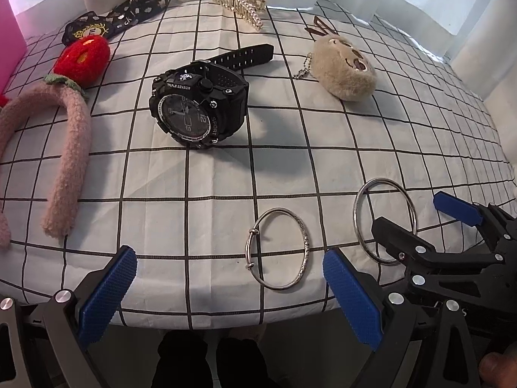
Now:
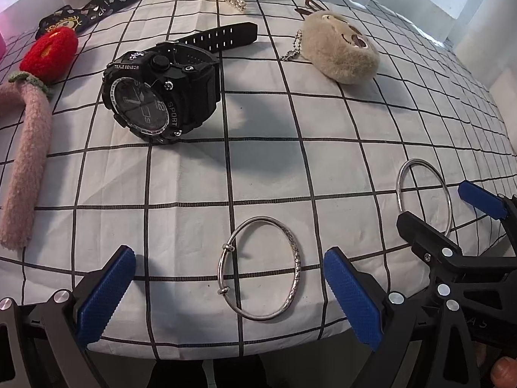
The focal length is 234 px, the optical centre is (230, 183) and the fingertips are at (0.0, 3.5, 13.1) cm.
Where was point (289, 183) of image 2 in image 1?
[300, 182]
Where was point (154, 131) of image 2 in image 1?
[195, 138]
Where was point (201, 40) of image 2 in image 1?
[227, 60]
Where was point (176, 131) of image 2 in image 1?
[213, 139]
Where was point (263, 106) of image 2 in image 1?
[279, 120]
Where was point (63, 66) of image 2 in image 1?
[98, 72]
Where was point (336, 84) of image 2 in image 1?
[339, 101]
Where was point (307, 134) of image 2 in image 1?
[314, 144]
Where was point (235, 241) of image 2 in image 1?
[258, 227]
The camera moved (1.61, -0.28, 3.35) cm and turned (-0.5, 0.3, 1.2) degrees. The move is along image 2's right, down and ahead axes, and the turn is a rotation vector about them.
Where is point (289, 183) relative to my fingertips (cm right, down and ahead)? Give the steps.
Same point in image 1: (300, 182)
Lens distortion: too large to triangulate
Estimated depth ≈ 13.2 cm
Right of the camera = (x − centre x) × depth ÷ focal length = (289 − 230) × 13.2 ÷ 234 = 3.3 cm
Down from the camera = (y − centre y) × depth ÷ focal length = (183 − 183) × 13.2 ÷ 234 = 0.0 cm
From the fingertips = (right, down, depth) − fingertips = (3.3, 0.0, 13.2) − (0.0, 3.5, 13.1) = (3.3, -3.5, 0.1) cm
Between the fingers? no
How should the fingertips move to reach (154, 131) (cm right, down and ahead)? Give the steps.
Same point in image 1: (195, 138)
Lens distortion: too large to triangulate
Estimated depth ≈ 12.2 cm
Right of the camera ≈ -4.2 cm
Down from the camera ≈ -2.9 cm
From the fingertips = (right, down, depth) − fingertips = (-4.2, -2.9, 12.2) − (0.0, 3.5, 13.1) = (-4.2, -6.4, -0.9) cm
Between the fingers? no
